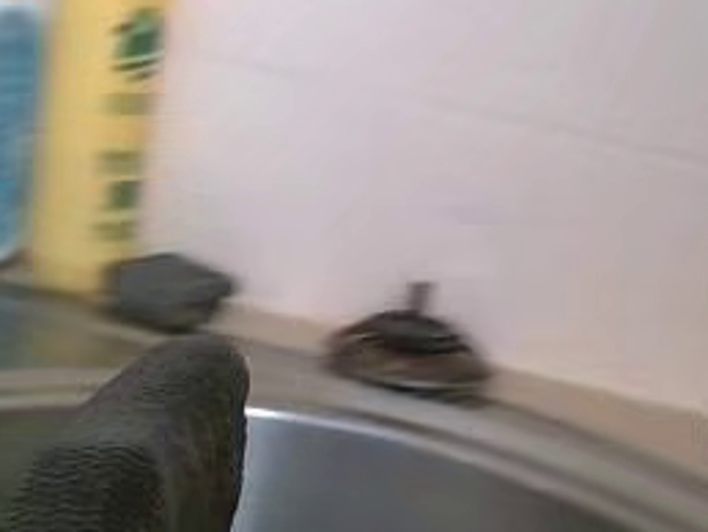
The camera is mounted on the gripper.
Depth estimate for pixel <185, 399>, please. Give it in inches. Return JSON.

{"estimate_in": 3.4}

Next: depth of pixel <366, 26> minus depth of pixel <209, 390>. Give it in inches. Return JSON.

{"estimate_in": 16.3}

Pixel <174, 105> and pixel <690, 108>: distance? Give it in inches. Return JSON.

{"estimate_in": 9.2}

Judge whether pixel <48, 218> lies more than 9.5 inches away from the camera. Return JSON.

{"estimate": true}

How far are pixel <366, 26> and pixel <209, 390> from each other? Give it in inches. Return JSON.

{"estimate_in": 17.0}

